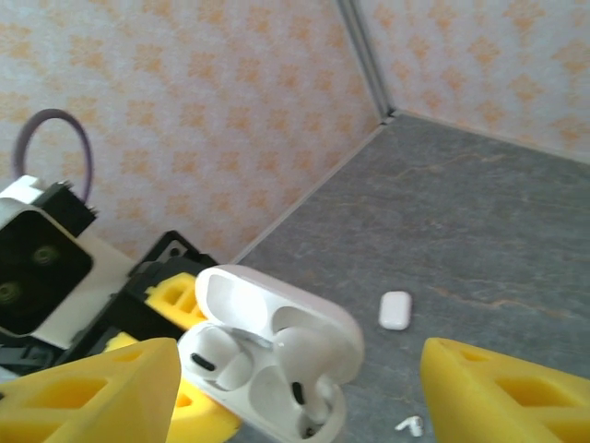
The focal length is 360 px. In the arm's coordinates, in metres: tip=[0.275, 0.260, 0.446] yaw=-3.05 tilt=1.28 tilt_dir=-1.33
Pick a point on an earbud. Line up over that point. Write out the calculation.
Earbud: at (306, 355)
Spot straight below the gripper: (312, 365)
Offset right in the image: about -0.001 m
Offset up in the image: about 0.003 m
Image right, in the arm's axes = (cos(yaw), sin(yaw)) = (cos(-3.05), sin(-3.05)) = (-0.996, -0.091)
Image up, in the arm's axes = (-sin(yaw), cos(yaw)) = (0.091, -0.996)
Move = offset right * image right + offset up * image up = -0.001 * (-0.996, -0.091) + 0.003 * (0.091, -0.996) = (0.001, -0.003) m
Goal = tip + move = (0.275, 0.260) + (0.001, -0.003) = (0.276, 0.257) m
Distance to move = sqrt(0.001^2 + (-0.003)^2) = 0.003 m
Lined up to begin with (within 0.02 m)? 0.003 < 0.02, so yes
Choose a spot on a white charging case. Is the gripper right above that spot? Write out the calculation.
White charging case: at (242, 300)
Spot straight below the gripper: (312, 365)
Offset right in the image: about -0.020 m
Offset up in the image: about 0.022 m
Image right, in the arm's axes = (cos(yaw), sin(yaw)) = (cos(-3.05), sin(-3.05)) = (-0.996, -0.091)
Image up, in the arm's axes = (-sin(yaw), cos(yaw)) = (0.091, -0.996)
Move = offset right * image right + offset up * image up = -0.020 * (-0.996, -0.091) + 0.022 * (0.091, -0.996) = (0.022, -0.020) m
Goal = tip + move = (0.275, 0.260) + (0.022, -0.020) = (0.297, 0.240) m
Distance to move = sqrt(0.022^2 + (-0.020)^2) = 0.030 m
Lined up (within 0.02 m)? 0.030 >= 0.02, so no
